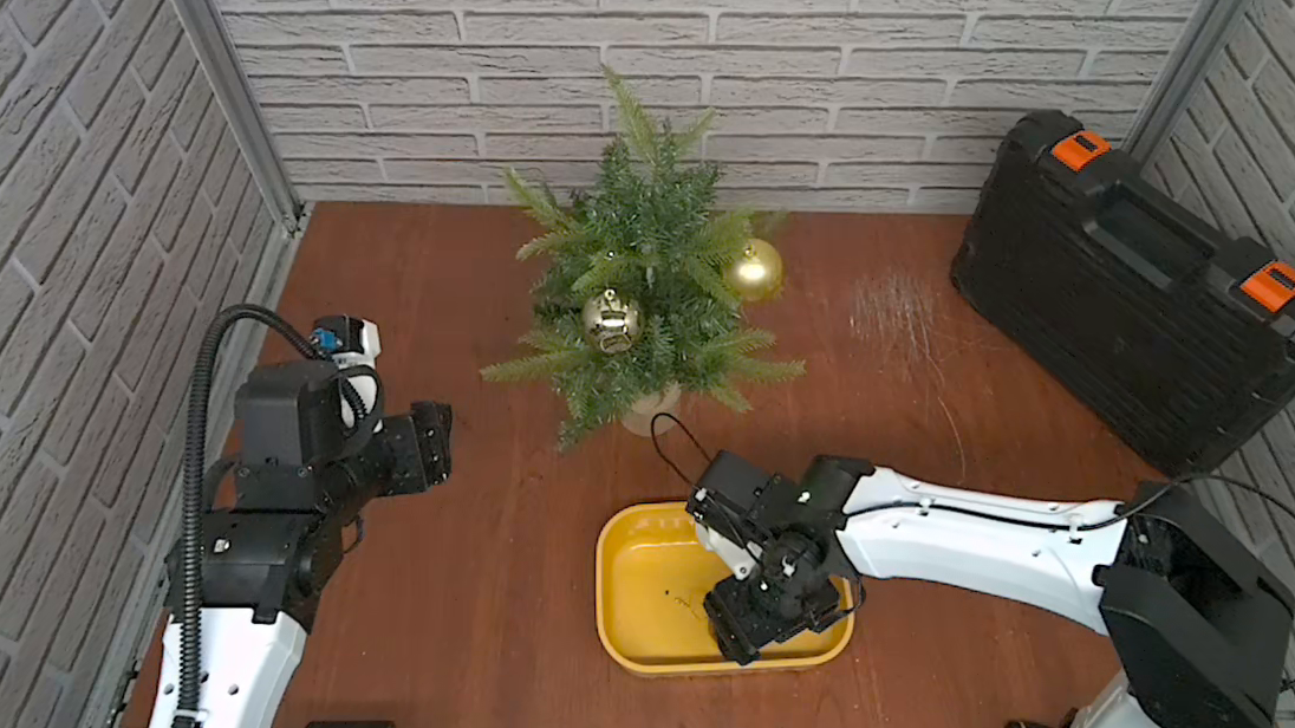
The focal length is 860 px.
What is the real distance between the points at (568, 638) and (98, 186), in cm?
64.6
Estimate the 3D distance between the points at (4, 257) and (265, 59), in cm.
45.6
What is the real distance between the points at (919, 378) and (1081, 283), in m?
0.220
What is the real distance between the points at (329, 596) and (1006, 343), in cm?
84.7
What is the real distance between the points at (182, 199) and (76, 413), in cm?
28.9
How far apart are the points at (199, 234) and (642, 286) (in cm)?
57.9
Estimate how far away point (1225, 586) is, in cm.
48.8
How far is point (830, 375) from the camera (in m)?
1.060
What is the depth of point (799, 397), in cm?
104.0
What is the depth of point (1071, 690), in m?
0.838
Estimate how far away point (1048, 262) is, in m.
0.915
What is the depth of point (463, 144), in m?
1.186
